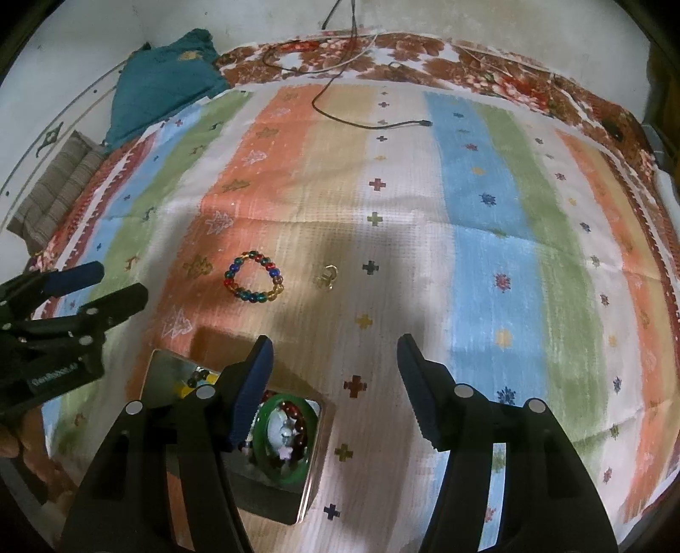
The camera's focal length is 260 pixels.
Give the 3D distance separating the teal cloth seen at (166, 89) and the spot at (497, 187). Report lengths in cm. 85.1 cm
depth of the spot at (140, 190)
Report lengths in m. 0.362 m
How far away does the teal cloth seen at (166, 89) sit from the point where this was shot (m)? 0.478 m
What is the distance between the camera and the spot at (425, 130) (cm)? 35.8 cm
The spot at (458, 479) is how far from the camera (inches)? 1.7 in
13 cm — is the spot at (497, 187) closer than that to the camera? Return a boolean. False
